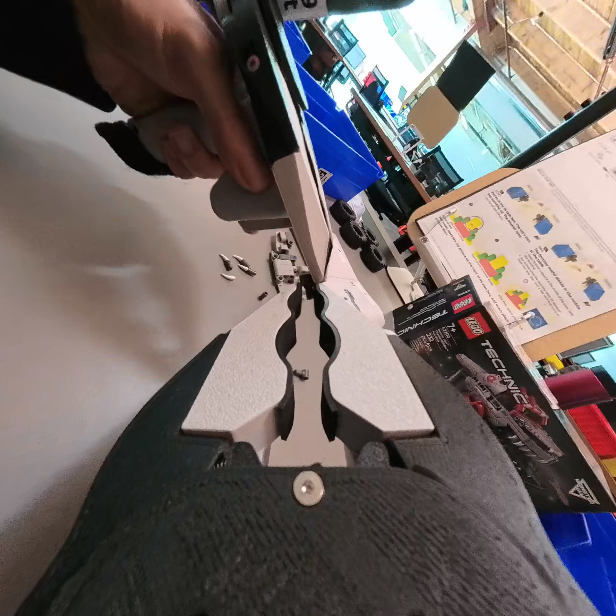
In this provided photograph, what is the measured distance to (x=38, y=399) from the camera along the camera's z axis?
0.128 meters

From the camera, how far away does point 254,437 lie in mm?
68

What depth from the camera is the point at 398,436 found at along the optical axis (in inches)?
2.49

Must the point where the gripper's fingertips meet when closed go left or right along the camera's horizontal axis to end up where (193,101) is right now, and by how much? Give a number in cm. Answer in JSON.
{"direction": "left", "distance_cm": 6.4}

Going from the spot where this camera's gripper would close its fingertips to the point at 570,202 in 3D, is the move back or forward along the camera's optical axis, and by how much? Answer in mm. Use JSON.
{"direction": "forward", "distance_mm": 304}

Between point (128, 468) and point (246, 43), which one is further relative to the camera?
point (246, 43)

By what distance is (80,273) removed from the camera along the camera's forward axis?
0.550 feet

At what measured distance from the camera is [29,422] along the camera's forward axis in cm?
12.3

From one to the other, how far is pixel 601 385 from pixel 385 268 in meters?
0.424

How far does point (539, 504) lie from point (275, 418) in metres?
0.452

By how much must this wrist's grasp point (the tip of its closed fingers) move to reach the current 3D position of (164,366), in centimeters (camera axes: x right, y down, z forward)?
(-9.7, 5.4, 2.2)

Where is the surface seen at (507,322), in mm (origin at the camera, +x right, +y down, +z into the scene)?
(341, 25, 442)

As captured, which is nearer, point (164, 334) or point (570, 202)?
point (164, 334)

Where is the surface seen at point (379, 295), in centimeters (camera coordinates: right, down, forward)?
(13.6, -2.4, 49.1)

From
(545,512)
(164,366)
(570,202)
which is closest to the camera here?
(164,366)

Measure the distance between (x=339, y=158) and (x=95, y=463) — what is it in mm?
510

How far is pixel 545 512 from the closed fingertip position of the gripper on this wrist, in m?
0.438

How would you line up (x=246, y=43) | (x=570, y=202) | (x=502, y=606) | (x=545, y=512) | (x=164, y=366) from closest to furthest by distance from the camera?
(x=502, y=606)
(x=246, y=43)
(x=164, y=366)
(x=545, y=512)
(x=570, y=202)

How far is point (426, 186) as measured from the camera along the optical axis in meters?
1.763

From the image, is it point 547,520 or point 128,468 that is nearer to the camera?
point 128,468

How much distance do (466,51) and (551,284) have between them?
182.8 centimetres

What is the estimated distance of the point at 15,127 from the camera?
0.184 m

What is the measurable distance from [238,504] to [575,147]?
0.743m

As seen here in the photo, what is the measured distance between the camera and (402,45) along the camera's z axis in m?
4.987

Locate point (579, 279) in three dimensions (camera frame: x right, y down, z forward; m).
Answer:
(0.450, -0.047, 0.428)

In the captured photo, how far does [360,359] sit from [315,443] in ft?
0.582

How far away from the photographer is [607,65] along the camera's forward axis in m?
3.405
